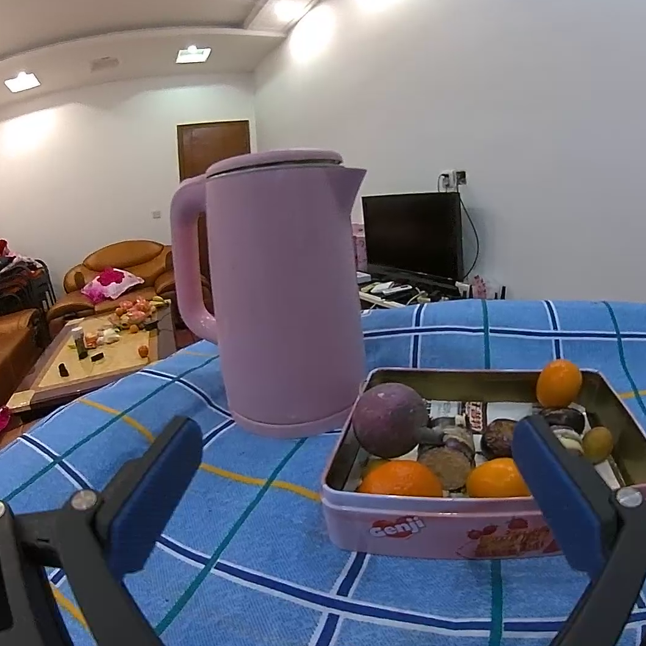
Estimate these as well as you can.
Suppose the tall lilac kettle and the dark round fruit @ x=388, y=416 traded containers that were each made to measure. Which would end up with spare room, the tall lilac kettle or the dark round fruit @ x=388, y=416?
the dark round fruit
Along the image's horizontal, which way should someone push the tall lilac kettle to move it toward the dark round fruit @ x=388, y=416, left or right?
right
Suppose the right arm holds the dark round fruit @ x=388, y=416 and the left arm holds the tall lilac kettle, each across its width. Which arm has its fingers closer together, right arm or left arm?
right arm
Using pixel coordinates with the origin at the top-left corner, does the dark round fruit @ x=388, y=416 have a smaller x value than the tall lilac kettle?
no
